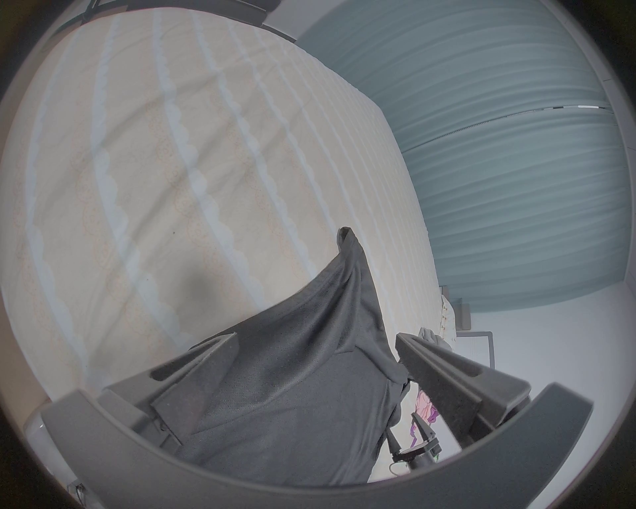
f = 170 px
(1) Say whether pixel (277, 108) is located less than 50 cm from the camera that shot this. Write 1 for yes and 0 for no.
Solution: 1
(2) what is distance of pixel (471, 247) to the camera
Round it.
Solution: ~116 cm
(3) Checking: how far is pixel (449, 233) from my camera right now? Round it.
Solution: ~124 cm
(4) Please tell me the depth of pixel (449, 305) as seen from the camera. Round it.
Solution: ~115 cm
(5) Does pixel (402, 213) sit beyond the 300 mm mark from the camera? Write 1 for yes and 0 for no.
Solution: 1
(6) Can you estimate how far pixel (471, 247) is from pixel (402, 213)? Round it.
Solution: ~115 cm
